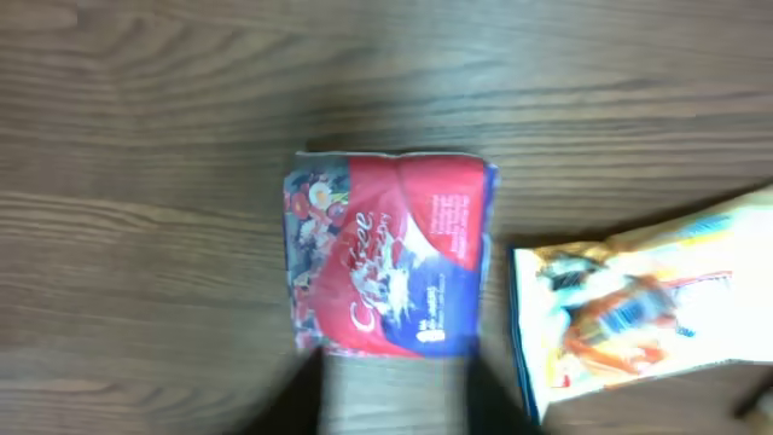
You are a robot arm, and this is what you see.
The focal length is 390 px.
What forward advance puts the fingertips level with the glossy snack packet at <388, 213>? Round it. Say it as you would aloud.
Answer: thirteen centimetres
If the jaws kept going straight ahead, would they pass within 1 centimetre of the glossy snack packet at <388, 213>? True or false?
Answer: false
